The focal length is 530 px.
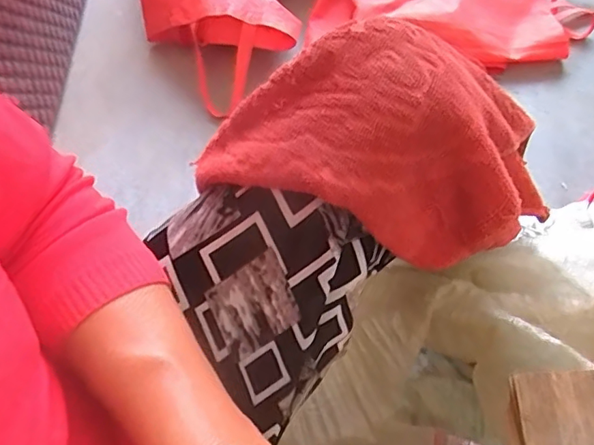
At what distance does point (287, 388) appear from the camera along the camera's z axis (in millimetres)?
340

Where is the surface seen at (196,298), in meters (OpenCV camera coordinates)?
(-0.065, 0.050, 0.359)

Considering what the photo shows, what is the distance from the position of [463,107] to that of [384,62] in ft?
0.185

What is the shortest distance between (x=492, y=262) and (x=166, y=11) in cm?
75.9

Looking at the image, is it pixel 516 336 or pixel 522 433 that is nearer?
pixel 522 433

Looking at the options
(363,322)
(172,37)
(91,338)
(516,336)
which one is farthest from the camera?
(172,37)

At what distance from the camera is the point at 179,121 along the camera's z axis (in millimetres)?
950

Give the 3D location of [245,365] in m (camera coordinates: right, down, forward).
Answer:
(-0.032, 0.091, 0.350)

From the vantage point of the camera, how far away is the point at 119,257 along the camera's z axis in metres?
0.298

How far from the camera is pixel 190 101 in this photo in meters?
0.952

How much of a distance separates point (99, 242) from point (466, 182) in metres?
0.217

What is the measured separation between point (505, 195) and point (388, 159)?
0.082 meters

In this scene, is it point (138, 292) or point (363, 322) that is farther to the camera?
point (363, 322)

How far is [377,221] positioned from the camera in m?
0.317

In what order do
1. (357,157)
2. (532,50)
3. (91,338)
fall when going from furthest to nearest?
(532,50) → (357,157) → (91,338)

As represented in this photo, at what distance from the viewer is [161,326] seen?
0.923 feet

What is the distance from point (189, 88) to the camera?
3.150ft

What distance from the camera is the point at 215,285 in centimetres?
35.6

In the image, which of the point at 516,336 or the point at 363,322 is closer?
the point at 516,336

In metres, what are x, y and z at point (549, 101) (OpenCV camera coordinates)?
(0.445, -0.213, 0.889)

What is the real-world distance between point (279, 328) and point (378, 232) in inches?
3.46

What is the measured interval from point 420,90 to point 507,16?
0.779 meters

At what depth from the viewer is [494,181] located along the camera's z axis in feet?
1.072
